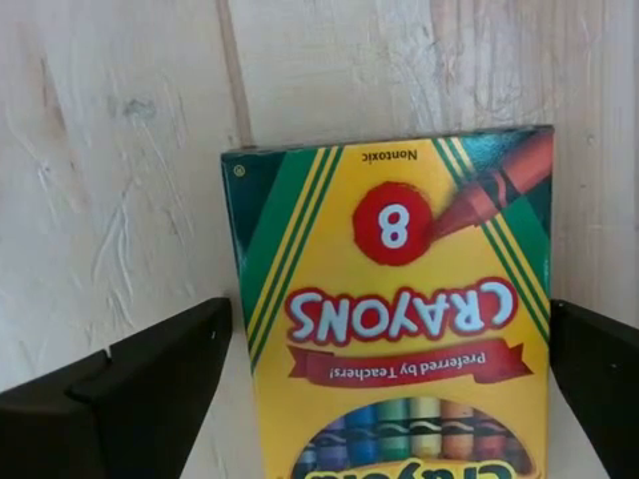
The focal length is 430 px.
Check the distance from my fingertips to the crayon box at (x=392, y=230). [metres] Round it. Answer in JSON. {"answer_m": 0.03}
